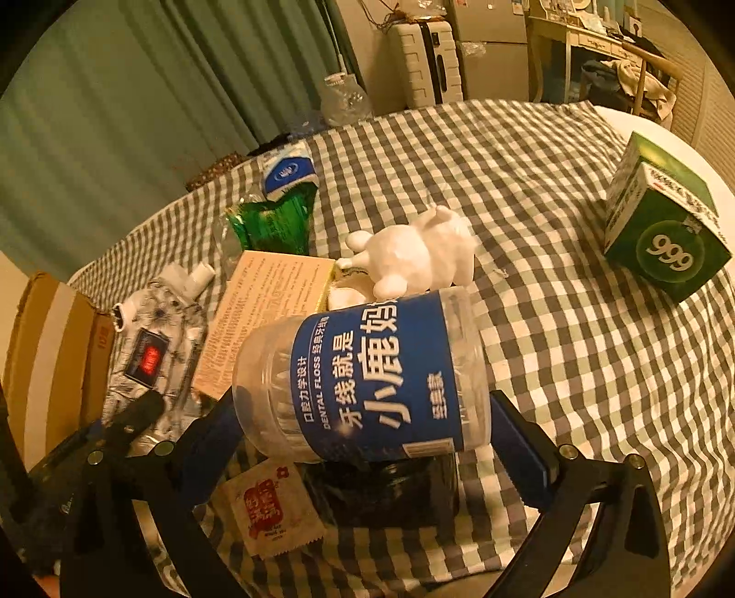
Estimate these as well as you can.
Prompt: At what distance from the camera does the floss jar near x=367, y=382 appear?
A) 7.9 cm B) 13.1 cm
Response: A

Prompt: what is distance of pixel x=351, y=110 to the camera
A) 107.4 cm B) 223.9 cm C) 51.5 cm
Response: A

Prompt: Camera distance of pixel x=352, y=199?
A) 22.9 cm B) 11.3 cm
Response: A

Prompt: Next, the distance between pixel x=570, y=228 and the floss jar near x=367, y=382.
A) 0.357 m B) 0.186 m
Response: B

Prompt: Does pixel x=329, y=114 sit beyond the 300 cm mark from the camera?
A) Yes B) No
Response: B

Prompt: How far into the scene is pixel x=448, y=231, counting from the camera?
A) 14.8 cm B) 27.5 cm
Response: A

